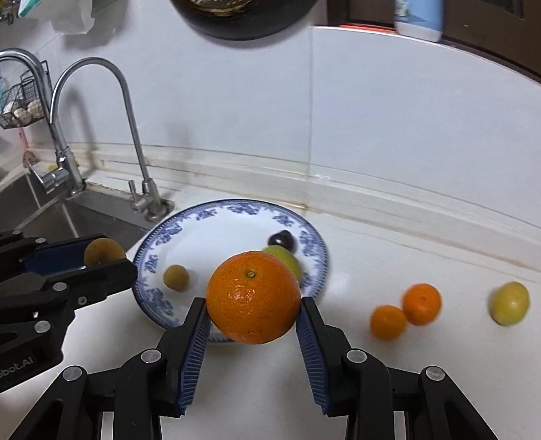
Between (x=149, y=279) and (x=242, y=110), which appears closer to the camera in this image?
(x=149, y=279)

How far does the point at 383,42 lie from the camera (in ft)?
0.781

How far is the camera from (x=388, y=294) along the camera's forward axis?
26.3cm

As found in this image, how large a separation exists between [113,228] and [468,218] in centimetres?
52.6

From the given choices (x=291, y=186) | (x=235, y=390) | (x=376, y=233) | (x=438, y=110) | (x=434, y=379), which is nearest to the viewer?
(x=434, y=379)

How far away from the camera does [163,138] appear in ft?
1.447

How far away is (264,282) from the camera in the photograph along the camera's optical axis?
0.340 ft

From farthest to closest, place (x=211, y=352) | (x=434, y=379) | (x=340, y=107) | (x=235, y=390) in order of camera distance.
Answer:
(x=340, y=107) → (x=211, y=352) → (x=235, y=390) → (x=434, y=379)

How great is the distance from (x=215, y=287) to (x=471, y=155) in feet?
1.078

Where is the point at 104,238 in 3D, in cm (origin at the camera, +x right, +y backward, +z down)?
(-10.1, -14.5, 1.1)

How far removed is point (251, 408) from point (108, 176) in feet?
1.764

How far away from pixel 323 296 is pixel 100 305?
24.1 cm

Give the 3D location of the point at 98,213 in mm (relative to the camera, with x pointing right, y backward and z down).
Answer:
(-312, -429, -15)

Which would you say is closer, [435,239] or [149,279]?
[149,279]

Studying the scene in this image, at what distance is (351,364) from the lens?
0.073 metres

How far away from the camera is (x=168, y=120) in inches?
16.38

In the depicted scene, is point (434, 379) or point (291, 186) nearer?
point (434, 379)

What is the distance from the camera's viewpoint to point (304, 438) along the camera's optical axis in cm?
15.3

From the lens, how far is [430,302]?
21.4 centimetres

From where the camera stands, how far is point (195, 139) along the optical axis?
419 mm

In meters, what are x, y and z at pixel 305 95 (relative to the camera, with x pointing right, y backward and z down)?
(0.045, -0.313, -0.154)

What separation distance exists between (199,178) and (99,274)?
0.335m

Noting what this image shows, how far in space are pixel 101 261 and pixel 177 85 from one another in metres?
0.333
